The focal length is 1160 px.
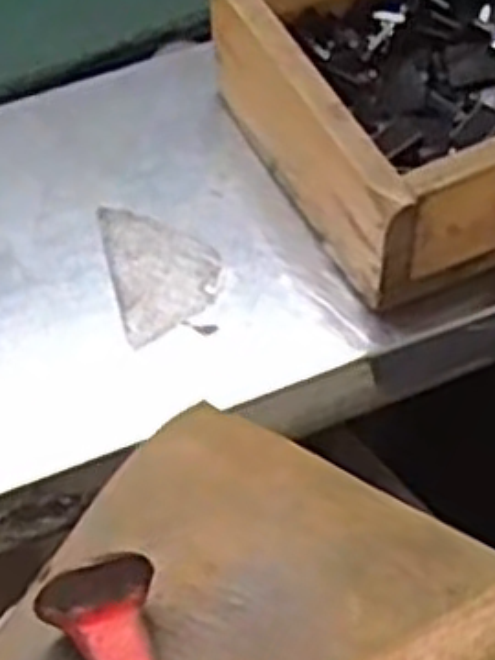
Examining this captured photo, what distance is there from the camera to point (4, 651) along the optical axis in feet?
1.133

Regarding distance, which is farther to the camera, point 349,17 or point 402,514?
point 349,17

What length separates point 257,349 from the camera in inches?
18.06

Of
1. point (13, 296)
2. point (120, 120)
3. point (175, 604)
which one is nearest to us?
point (175, 604)

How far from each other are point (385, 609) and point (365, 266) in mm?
152

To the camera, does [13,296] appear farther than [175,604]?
Yes

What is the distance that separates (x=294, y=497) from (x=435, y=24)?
242 millimetres

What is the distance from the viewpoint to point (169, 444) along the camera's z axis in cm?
39.6

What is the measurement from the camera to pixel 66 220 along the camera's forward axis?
49.8cm

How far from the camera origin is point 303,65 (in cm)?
46.4

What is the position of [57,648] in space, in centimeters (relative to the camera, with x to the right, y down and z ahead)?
(-5.8, 9.7, 34.5)

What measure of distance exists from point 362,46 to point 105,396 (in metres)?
0.194

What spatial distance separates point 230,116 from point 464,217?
139mm

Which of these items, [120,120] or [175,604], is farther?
[120,120]

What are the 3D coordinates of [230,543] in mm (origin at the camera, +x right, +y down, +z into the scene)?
(-6, 69, 369)

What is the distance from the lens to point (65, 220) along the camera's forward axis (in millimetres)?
498

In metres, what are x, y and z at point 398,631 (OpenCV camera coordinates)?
(0.046, 0.092, 0.346)

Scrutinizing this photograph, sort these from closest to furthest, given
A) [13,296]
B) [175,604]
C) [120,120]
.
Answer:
[175,604], [13,296], [120,120]

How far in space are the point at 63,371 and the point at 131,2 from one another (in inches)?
10.05

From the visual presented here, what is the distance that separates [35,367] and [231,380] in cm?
7.7

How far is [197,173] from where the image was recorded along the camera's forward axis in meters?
0.516

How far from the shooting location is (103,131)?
0.531m

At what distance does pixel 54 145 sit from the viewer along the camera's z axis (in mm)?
526
